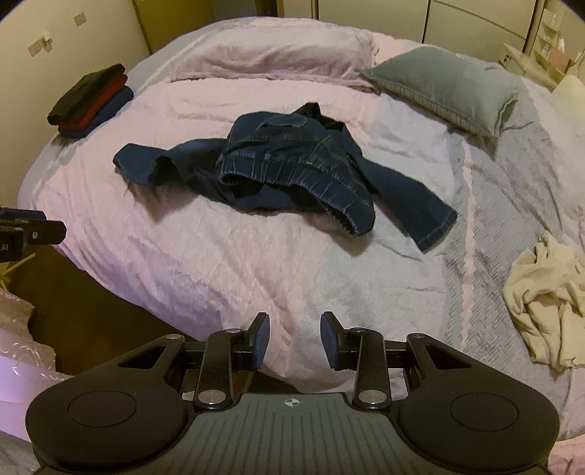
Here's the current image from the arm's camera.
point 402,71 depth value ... 55.7 centimeters
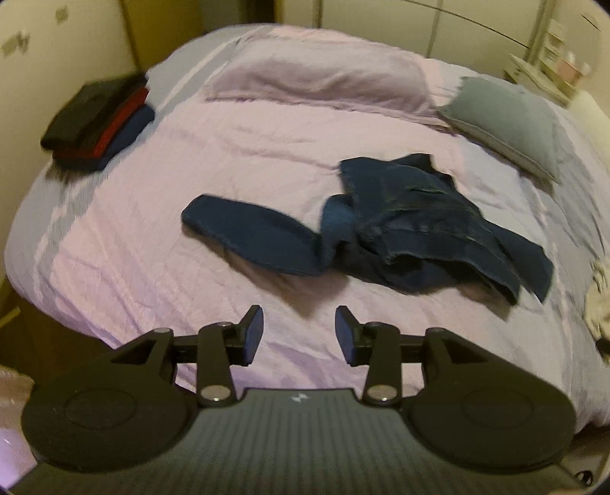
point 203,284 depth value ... 39.7 centimeters
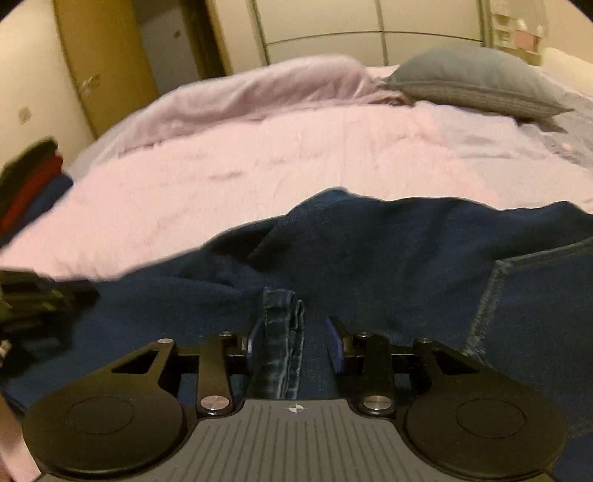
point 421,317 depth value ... 11.4 centimeters
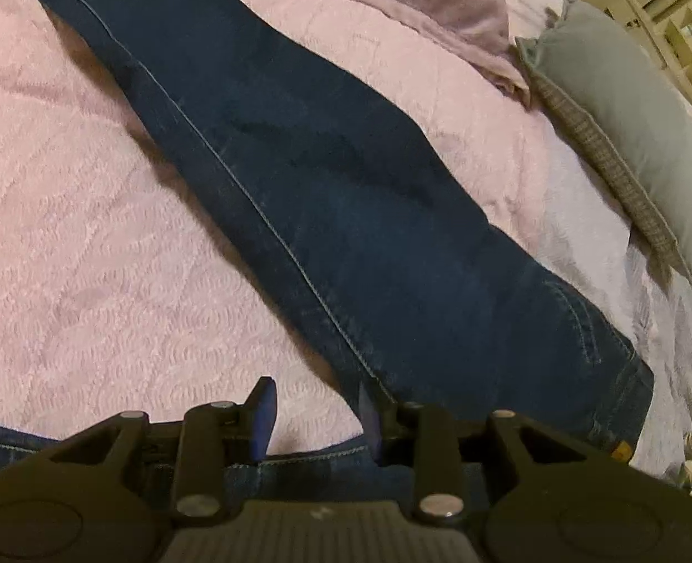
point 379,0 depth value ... 36.9 centimeters
